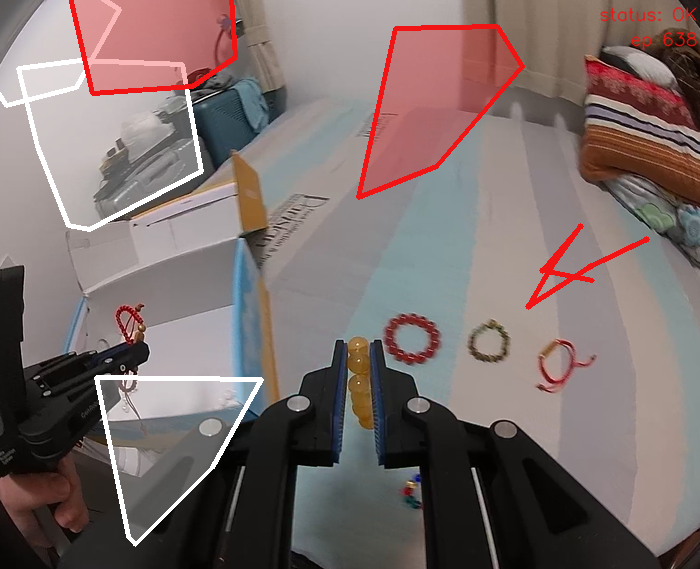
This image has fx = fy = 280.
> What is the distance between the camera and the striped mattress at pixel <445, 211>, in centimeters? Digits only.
53.8
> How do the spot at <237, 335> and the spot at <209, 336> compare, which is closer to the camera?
spot at <237, 335>
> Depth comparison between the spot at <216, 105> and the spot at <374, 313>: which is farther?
spot at <216, 105>
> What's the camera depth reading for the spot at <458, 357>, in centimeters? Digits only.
32.6
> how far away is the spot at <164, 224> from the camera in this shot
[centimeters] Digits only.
52.9
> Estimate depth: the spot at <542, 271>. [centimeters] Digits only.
40.0
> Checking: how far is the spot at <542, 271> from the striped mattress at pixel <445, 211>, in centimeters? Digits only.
22.9
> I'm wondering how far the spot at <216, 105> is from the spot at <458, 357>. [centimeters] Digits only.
113.0
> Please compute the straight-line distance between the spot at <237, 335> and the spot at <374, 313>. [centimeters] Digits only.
19.9
